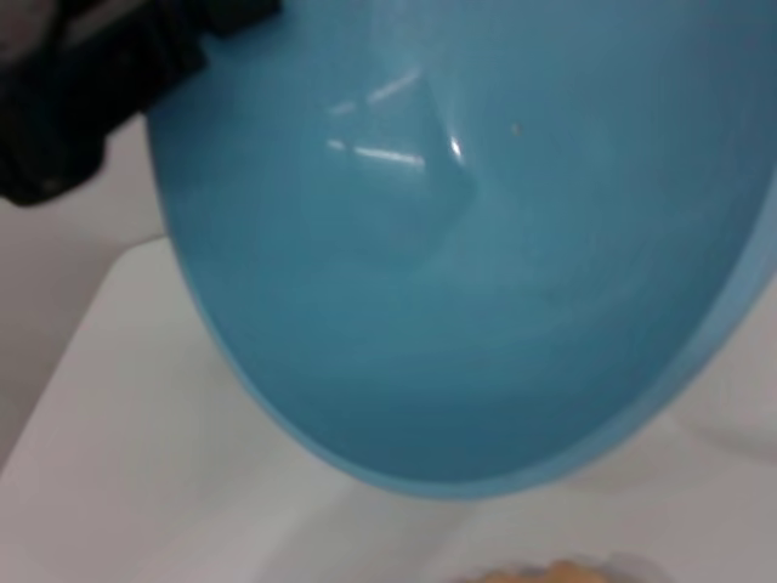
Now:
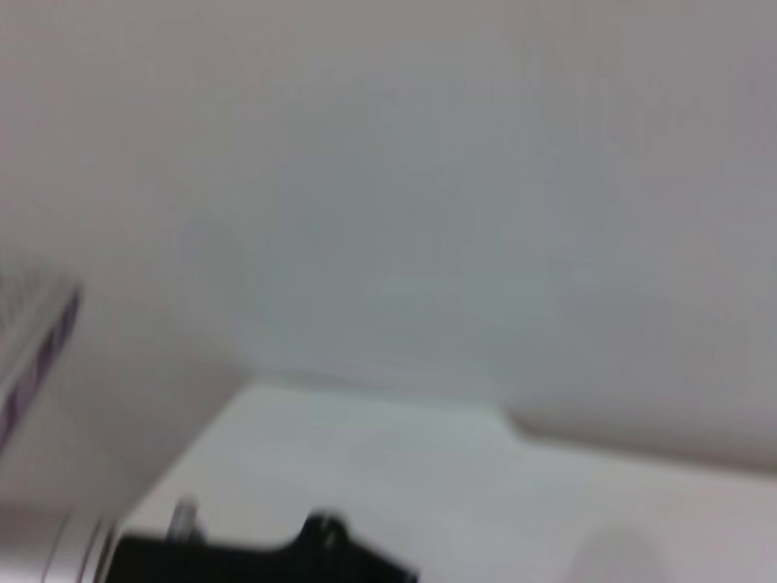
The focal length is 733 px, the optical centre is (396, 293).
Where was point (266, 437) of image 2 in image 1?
[156, 331]
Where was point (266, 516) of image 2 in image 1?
[176, 416]
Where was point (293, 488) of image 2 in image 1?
[200, 373]
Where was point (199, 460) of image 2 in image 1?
[87, 386]
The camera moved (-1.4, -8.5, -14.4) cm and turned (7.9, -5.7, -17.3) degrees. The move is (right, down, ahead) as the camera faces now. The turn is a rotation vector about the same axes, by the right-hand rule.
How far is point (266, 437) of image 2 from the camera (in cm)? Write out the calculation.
In image 1: (156, 331)
Lens distortion: small
Corrected for the turn = (156, 331) rotated by (-7.9, 5.7, 17.3) degrees = (216, 368)
Shift in y = 368 − 437 = -69 px
Pixels from centre = 368 − 293 = 75 px
Depth = (focal length × move down − pixels from centre × move ahead) ÷ shift = (733 × (-8.5) − 75 × (-14.4)) ÷ (-69) = (-6230.5 − (-1080)) ÷ (-69) = -5150.5 ÷ (-69) = 74.6 cm
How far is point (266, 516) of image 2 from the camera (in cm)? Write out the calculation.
In image 1: (176, 416)
Lens distortion: small
Corrected for the turn = (176, 416) rotated by (-7.9, 5.7, 17.3) degrees = (206, 455)
Shift in y = 455 − 516 = -61 px
Pixels from centre = 455 − 293 = 162 px
Depth = (focal length × move down − pixels from centre × move ahead) ÷ shift = (733 × (-8.5) − 162 × (-14.4)) ÷ (-61) = (-6230.5 − (-2332.8)) ÷ (-61) = -3897.7 ÷ (-61) = 63.9 cm
